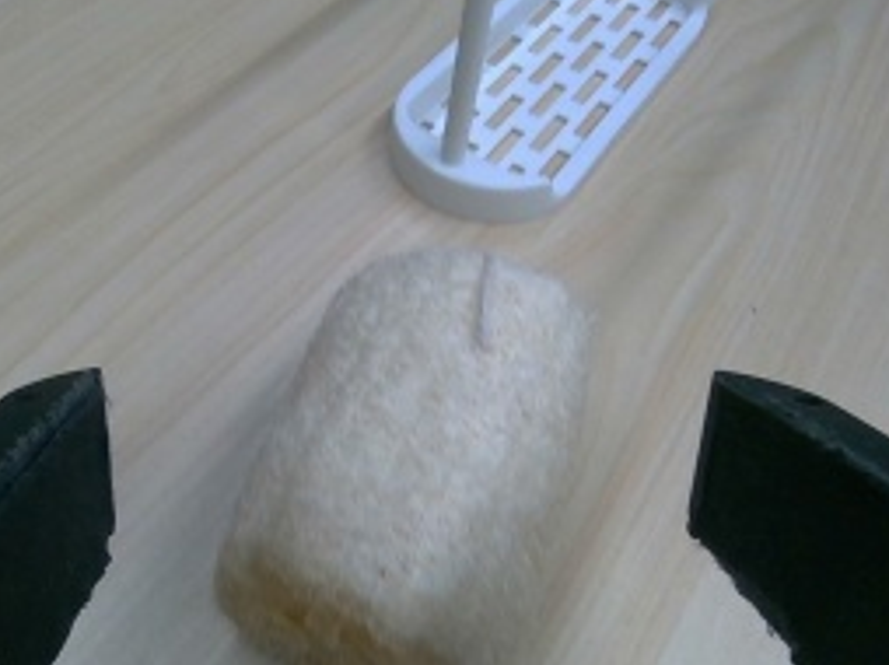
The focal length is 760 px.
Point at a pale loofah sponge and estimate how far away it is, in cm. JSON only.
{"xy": [383, 547], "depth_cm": 12.5}
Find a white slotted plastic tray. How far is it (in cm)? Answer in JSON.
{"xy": [600, 19], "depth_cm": 30.3}
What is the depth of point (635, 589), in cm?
18.2
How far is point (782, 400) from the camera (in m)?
0.083
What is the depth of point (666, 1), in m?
0.309
